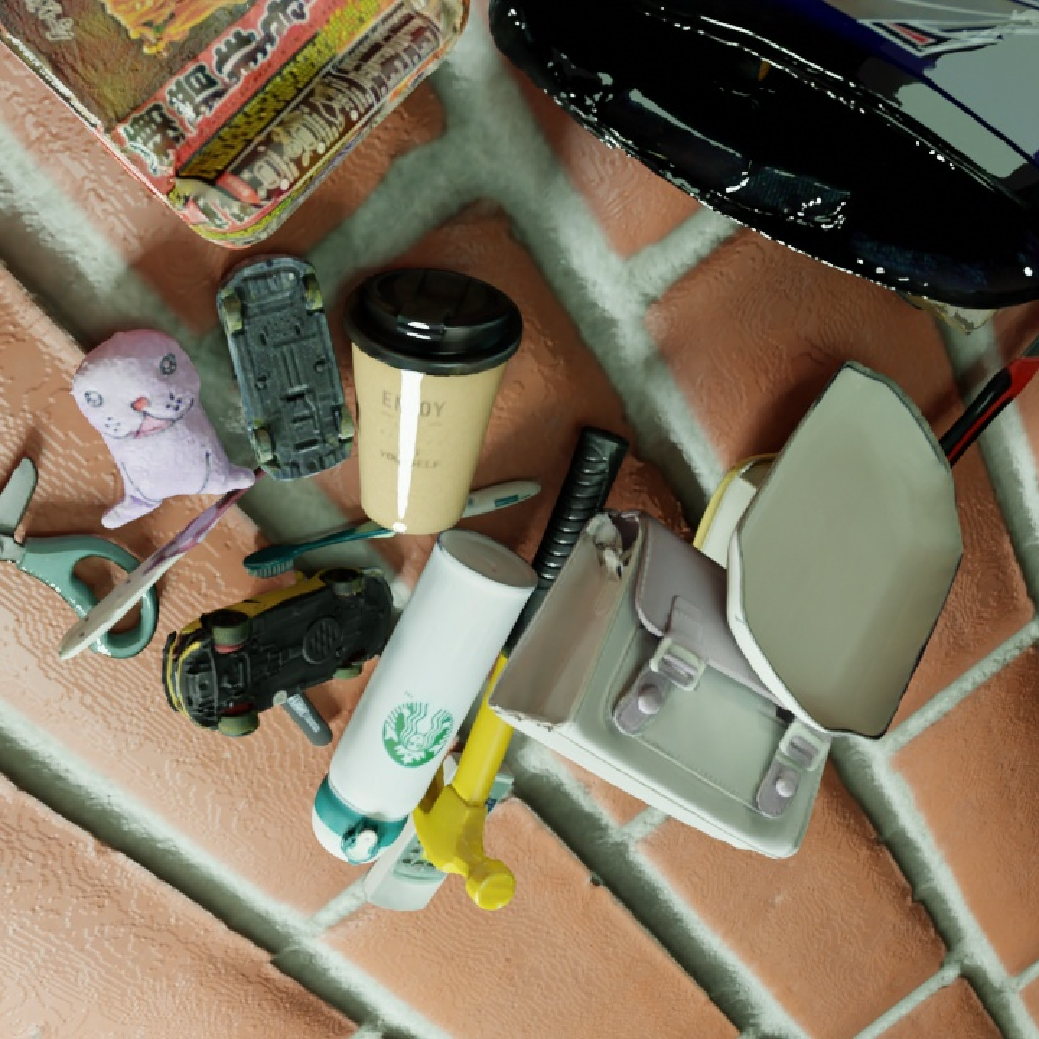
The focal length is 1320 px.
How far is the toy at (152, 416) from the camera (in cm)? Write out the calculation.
Opposite edges: (130, 330), (180, 496)
Physical size across the line of sight ~ 8.9 cm
Apparent size = sqrt((180 - 130)**2 + (496 - 330)**2) = 173 px
Depth = focal length * physical size / apparent size = 1320 * 8.9 / 173 = 67.9 cm
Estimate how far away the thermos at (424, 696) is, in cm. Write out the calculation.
Opposite edges: (496, 541), (339, 859)
Physical size across the line of sight ~ 22.3 cm
Apparent size = sqrt((496 - 339)**2 + (859 - 541)**2) = 355 px
Depth = focal length * physical size / apparent size = 1320 * 22.3 / 355 = 82.9 cm
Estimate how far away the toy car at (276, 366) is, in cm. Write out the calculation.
Opposite edges: (259, 256), (314, 475)
Physical size across the line of sight ~ 11.8 cm
Apparent size = sqrt((314 - 259)**2 + (475 - 256)**2) = 226 px
Depth = focal length * physical size / apparent size = 1320 * 11.8 / 226 = 68.9 cm
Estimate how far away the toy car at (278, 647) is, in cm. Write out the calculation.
Opposite edges: (162, 650), (382, 650)
Physical size across the line of sight ~ 12.8 cm
Apparent size = 382 - 162 = 220 px
Depth = focal length * physical size / apparent size = 1320 * 12.8 / 220 = 76.8 cm
